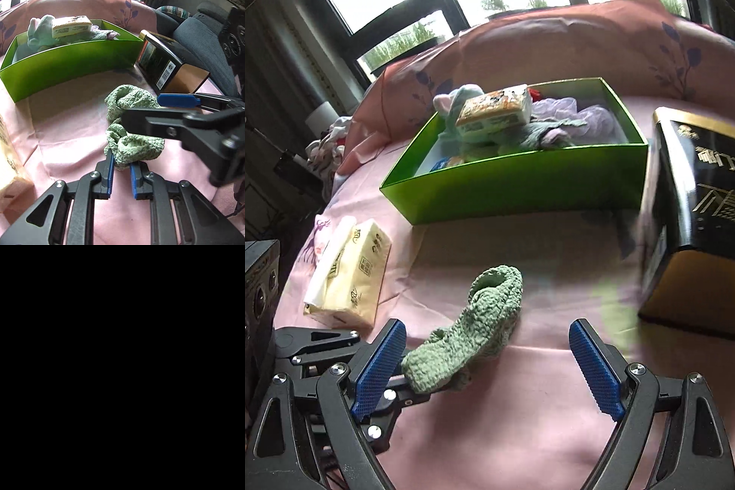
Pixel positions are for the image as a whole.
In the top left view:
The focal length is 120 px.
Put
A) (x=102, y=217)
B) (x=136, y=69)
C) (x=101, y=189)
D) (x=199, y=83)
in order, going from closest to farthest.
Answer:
(x=101, y=189) < (x=102, y=217) < (x=199, y=83) < (x=136, y=69)

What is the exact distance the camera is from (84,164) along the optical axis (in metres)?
0.120

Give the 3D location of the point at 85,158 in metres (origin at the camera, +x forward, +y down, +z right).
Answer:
(0.124, 0.041, -0.043)

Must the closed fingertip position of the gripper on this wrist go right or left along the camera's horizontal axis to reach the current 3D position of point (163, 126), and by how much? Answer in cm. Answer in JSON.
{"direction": "right", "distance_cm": 2.1}

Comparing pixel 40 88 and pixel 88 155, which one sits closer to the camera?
pixel 88 155

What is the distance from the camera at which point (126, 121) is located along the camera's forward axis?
79 millimetres

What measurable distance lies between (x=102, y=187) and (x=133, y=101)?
0.288 feet

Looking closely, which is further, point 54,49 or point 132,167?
point 54,49

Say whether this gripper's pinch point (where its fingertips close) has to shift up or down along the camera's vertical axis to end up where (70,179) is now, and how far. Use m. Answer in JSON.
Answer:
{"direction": "down", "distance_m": 0.027}

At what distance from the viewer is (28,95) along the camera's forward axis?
0.142 metres

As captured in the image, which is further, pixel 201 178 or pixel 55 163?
pixel 201 178

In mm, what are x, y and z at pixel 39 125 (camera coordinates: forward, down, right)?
(128, 4, -113)

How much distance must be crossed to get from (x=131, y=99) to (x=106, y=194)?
0.302 ft

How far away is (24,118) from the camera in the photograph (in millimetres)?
124

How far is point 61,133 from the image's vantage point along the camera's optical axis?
0.433ft

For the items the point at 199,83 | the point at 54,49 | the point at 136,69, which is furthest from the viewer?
the point at 136,69

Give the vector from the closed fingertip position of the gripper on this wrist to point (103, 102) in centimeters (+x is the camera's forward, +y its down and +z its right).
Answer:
(4.4, -6.7, -2.9)

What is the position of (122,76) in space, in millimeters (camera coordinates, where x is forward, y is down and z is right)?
(222, -94, 1)

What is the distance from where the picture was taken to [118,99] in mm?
129

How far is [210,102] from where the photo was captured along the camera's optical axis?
0.343 ft

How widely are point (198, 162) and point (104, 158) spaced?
154 mm

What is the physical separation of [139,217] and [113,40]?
0.259 meters

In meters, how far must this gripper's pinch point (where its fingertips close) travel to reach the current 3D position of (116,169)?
0.021

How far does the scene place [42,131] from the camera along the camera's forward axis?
12.5cm

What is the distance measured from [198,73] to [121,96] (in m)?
0.158

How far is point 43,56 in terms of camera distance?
111 millimetres

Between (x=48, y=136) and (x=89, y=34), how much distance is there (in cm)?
17.7
